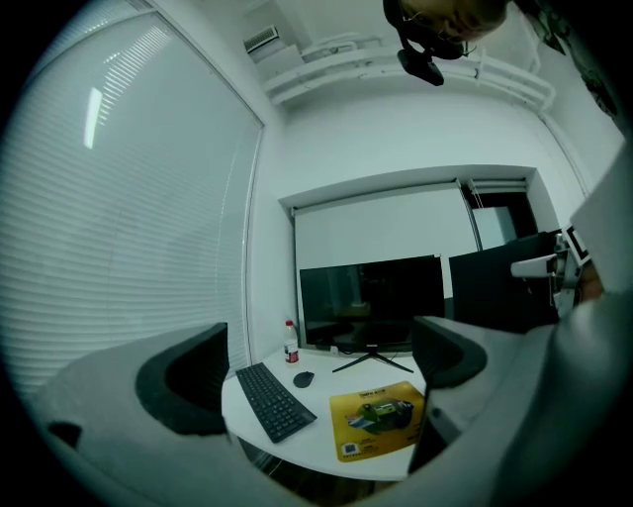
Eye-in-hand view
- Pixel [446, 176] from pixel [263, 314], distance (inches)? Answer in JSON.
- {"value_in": 57.4}
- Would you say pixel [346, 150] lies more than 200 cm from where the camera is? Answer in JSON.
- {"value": false}
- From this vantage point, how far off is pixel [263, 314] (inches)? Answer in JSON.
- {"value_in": 30.0}
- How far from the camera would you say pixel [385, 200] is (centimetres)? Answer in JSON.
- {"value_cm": 94.6}
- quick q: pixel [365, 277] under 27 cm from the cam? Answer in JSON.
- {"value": false}
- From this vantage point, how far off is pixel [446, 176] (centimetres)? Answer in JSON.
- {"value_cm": 77.8}
